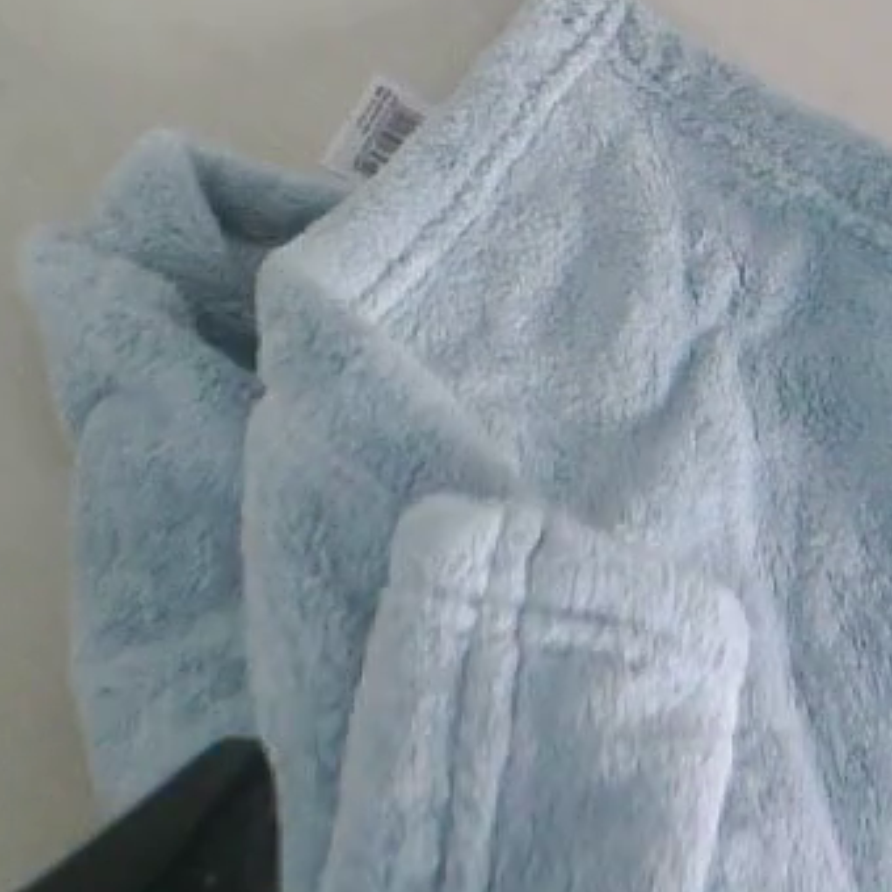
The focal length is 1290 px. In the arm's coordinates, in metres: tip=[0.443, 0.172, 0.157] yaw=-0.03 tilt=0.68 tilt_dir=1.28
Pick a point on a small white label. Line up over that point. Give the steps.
Small white label: pixel (373, 119)
Where the gripper would land: (521, 850)
Offset right in the picture ≈ -0.029 m
Offset up in the picture ≈ 0.174 m
Picture right, in the arm's axes = (cos(yaw), sin(yaw)) = (cos(-0.03), sin(-0.03)) = (1.000, -0.030)
Picture up, in the arm's axes = (-sin(yaw), cos(yaw)) = (0.030, 1.000)
Move = offset right * picture right + offset up * picture up = -0.029 * (1.000, -0.030) + 0.174 * (0.030, 1.000) = (-0.024, 0.175) m
Goal = tip + move = (0.443, 0.172) + (-0.024, 0.175) = (0.419, 0.347) m
Distance to move = sqrt((-0.024)^2 + 0.175^2) = 0.177 m
Lined up before moving (within 0.02 m)? 0.177 >= 0.02, so no
